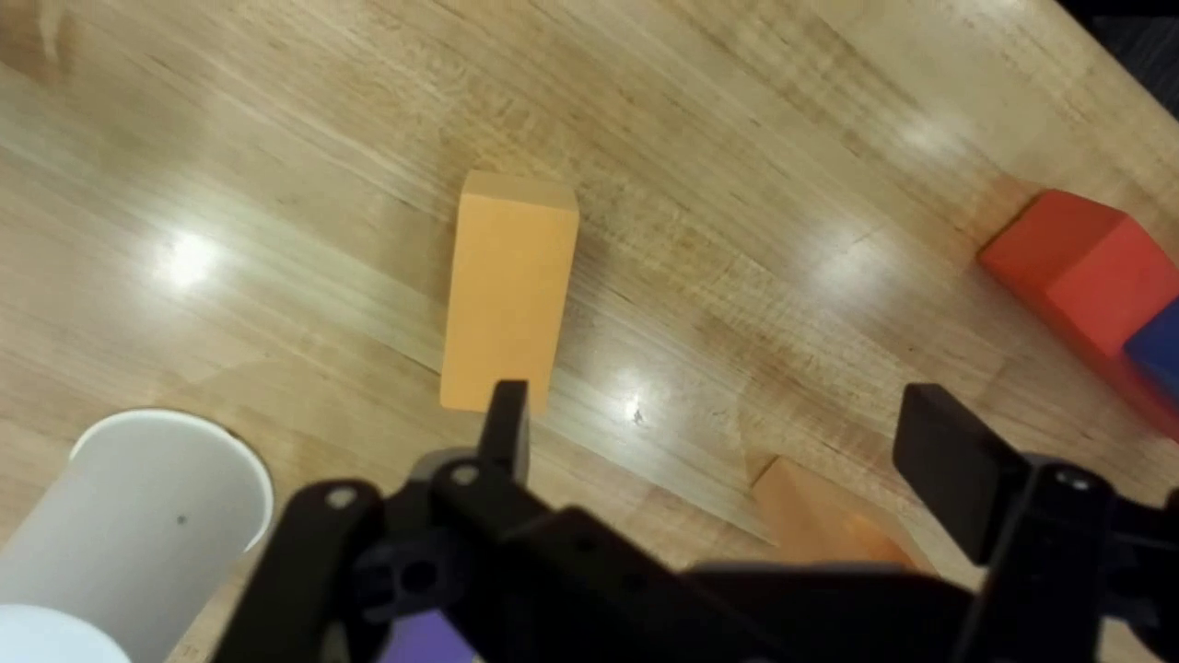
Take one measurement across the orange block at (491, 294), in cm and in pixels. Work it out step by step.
Actual size ≈ 3.6 cm
Edges: (450, 287), (563, 306)
Apparent size = √((563 − 450)² + (306 − 287)²) = 115 px
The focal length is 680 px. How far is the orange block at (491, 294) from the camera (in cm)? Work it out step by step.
Depth = focal length × actual size / apparent size = 680 × 3.6 / 115 = 21.3 cm
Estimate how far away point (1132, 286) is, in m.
0.238
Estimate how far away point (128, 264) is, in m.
0.234
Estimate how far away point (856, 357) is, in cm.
29.0
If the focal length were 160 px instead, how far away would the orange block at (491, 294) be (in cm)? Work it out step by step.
Depth = focal length × actual size / apparent size = 160 × 3.6 / 115 = 5.0 cm
